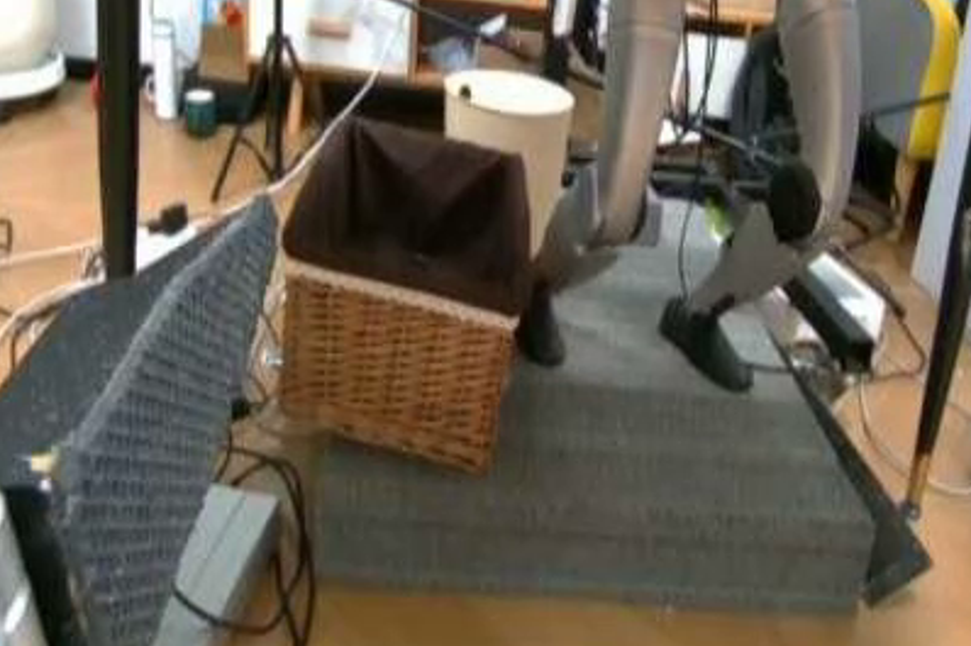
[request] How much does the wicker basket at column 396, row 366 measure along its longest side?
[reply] 28.7 cm, roughly.
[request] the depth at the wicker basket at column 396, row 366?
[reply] Somewhere near 103.2 cm.
